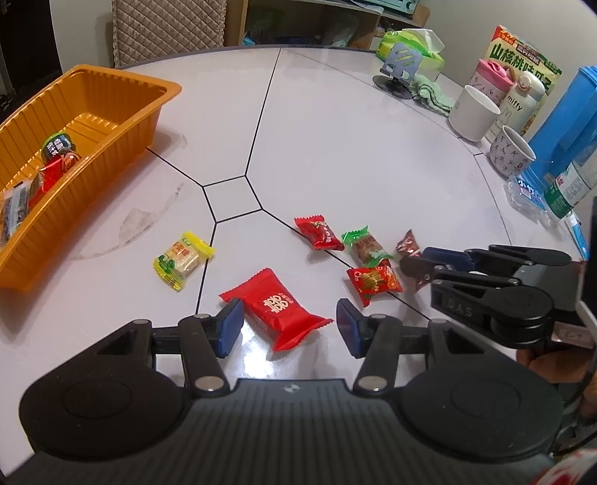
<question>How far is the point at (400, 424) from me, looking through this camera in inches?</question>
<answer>2 in</answer>
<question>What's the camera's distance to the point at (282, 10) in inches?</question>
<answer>40 in</answer>
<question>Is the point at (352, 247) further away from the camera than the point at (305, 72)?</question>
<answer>no</answer>
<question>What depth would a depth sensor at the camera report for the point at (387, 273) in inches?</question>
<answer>9 in</answer>
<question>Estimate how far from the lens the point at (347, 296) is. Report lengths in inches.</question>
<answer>9 in</answer>
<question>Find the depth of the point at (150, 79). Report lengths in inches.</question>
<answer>9 in</answer>
